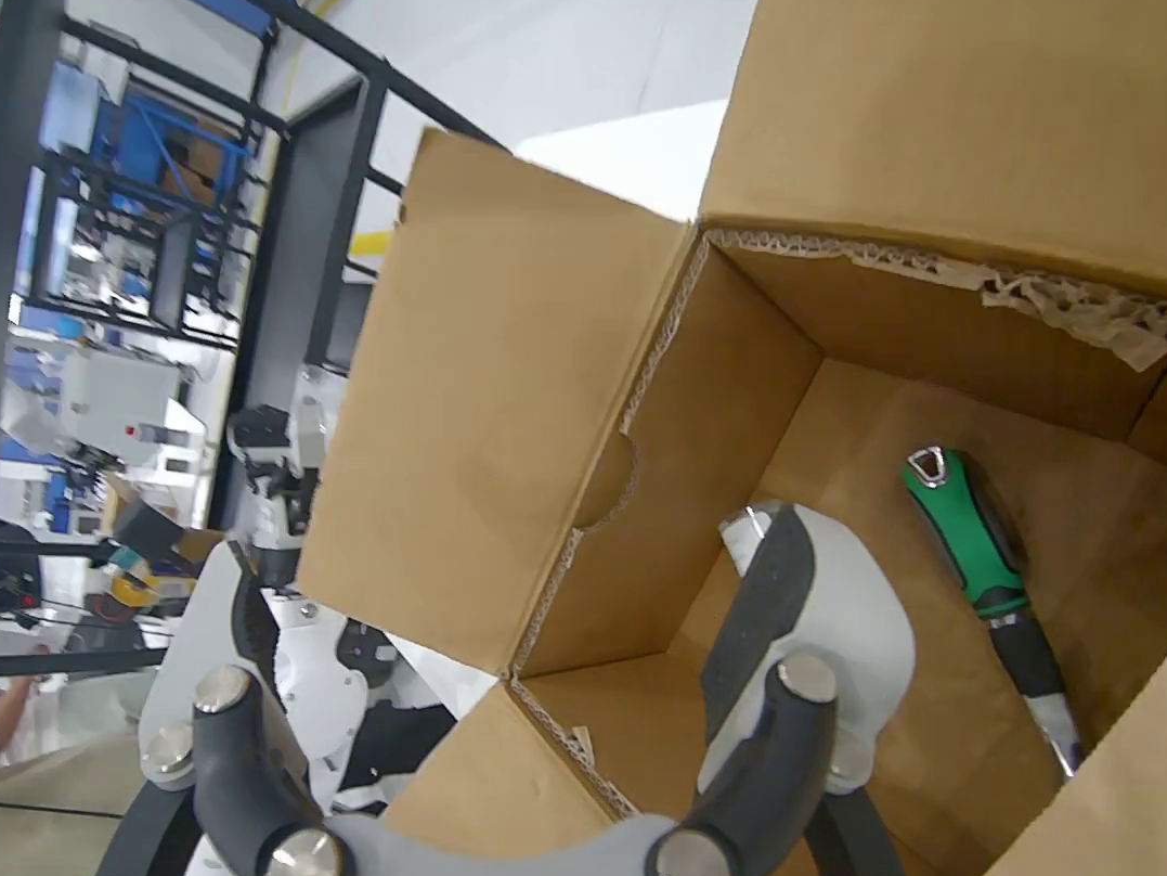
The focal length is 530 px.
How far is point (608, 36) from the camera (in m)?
1.30
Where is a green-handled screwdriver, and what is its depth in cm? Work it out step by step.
Pixel: (976, 543)
Opposite edges: (926, 447), (1074, 721)
Span in pixels = √((1074 − 926)² + (721 − 447)²) = 311 px
True span ≈ 14.0 cm
Depth = focal length × true span ÷ span in pixels = 530 × 14.0 ÷ 311 = 23.9 cm
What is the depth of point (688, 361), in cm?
25.0
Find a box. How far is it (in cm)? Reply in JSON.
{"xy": [967, 226], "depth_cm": 14.1}
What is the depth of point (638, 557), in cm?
30.3
